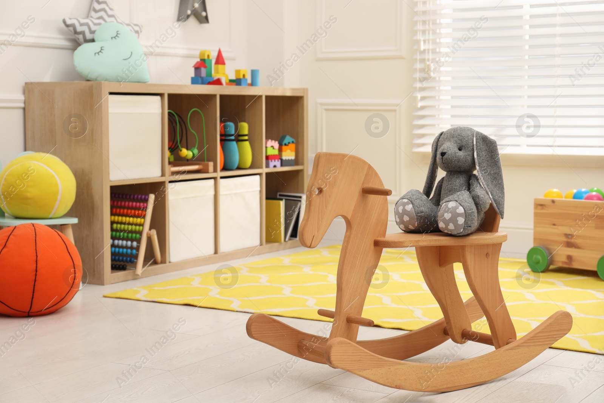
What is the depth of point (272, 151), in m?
3.756
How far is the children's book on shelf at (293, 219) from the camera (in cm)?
389.3
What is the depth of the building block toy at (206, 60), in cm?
353.1
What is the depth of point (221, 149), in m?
3.533
